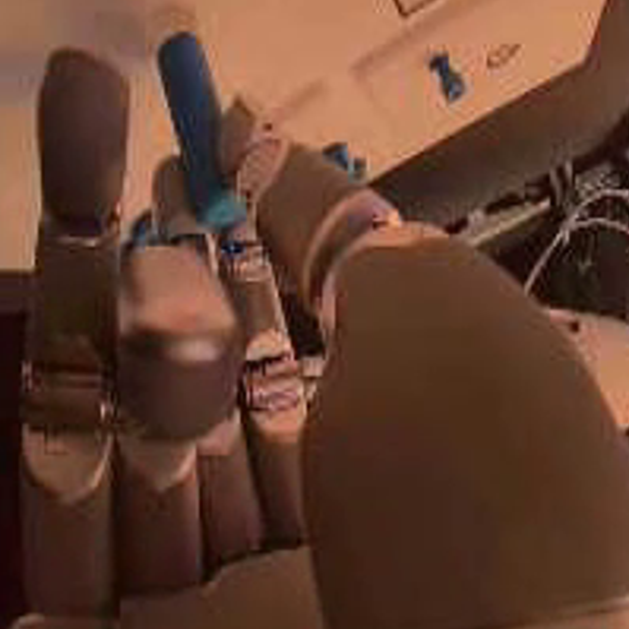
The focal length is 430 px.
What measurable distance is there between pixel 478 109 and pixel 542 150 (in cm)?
26.0

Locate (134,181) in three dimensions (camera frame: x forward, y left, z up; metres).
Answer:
(0.211, 0.097, 0.056)

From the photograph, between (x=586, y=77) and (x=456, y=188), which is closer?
(x=586, y=77)

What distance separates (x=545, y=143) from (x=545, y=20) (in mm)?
307

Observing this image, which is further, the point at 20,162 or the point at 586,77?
the point at 586,77

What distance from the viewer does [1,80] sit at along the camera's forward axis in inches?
4.47

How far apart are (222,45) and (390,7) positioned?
0.07 meters

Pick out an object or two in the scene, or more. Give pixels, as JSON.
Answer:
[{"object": "small blue peg", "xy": [191, 118]}]

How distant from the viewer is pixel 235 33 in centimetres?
14.9

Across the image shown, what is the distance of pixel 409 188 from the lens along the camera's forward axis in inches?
16.67

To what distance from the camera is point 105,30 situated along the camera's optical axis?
12.0 centimetres

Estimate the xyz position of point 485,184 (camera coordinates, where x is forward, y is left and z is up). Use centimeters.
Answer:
(53.8, -23.3, 14.1)

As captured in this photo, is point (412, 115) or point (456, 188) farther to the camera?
point (456, 188)

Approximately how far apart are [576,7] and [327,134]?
17.5 cm

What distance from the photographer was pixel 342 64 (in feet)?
0.63

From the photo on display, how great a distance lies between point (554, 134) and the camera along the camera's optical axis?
447 mm

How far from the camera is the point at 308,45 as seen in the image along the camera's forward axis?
171 millimetres

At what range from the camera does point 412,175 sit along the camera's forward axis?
0.39 meters
